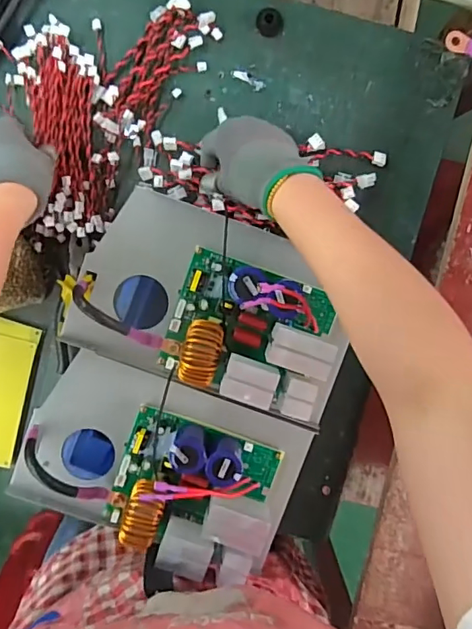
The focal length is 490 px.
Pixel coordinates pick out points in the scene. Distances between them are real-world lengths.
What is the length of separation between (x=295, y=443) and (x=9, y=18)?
54.7cm

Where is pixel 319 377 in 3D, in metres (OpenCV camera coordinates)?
(0.071, 0.054, 0.419)

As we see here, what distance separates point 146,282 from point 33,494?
0.241m

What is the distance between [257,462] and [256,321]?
14.5 cm

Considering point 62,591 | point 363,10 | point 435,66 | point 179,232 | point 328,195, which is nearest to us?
point 328,195

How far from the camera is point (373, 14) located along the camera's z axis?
1.087 metres

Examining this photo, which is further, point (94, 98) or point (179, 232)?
point (94, 98)

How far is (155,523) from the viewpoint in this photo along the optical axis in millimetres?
455

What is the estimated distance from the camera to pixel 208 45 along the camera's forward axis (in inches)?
21.05

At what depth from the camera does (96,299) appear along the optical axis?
1.620 feet

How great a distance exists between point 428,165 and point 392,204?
57 mm

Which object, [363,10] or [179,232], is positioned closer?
[179,232]

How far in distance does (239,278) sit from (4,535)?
1305 millimetres

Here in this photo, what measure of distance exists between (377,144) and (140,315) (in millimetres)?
326

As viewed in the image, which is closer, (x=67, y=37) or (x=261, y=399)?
(x=261, y=399)

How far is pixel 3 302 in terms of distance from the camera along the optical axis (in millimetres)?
528

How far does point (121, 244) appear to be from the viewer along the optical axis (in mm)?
490

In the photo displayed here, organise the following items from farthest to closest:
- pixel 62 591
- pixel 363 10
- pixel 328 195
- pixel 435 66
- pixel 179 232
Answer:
pixel 363 10
pixel 62 591
pixel 435 66
pixel 179 232
pixel 328 195

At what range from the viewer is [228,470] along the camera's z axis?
0.459 metres

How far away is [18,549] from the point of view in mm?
1256

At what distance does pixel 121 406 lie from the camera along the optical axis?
1.646 ft

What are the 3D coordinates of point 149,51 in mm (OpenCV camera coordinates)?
(-94, -286, 530)

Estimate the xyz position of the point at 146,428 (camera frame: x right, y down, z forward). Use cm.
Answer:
(-8.8, 11.2, 49.2)
